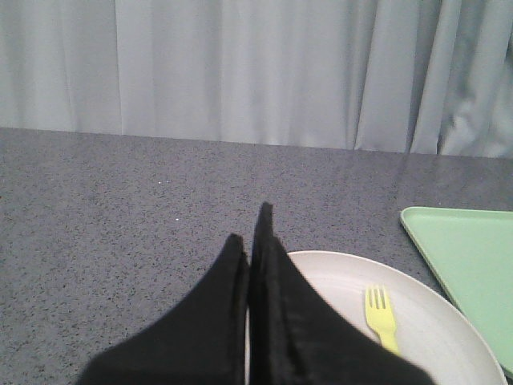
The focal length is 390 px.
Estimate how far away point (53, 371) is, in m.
0.299
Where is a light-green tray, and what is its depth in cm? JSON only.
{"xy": [466, 245], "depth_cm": 48.8}
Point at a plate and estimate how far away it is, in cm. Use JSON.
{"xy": [437, 338], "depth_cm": 34.6}
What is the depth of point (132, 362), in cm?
5.7
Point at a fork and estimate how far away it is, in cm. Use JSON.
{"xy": [380, 318], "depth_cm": 36.2}
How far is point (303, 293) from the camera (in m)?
0.085
